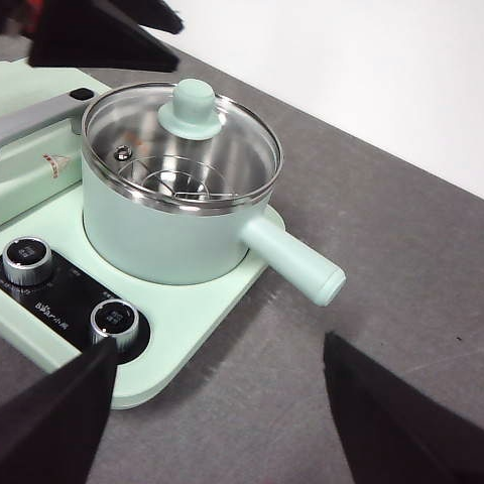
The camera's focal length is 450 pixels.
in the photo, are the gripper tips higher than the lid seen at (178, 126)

No.

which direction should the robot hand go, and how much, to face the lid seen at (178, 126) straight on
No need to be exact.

To aim the arm at the lid seen at (178, 126), jog it 0.03 m to the left and 0.03 m up.

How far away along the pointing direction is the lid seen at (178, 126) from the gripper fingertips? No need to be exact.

The lid seen at (178, 126) lies ahead of the gripper tips, along the gripper axis, by 0.24 m.

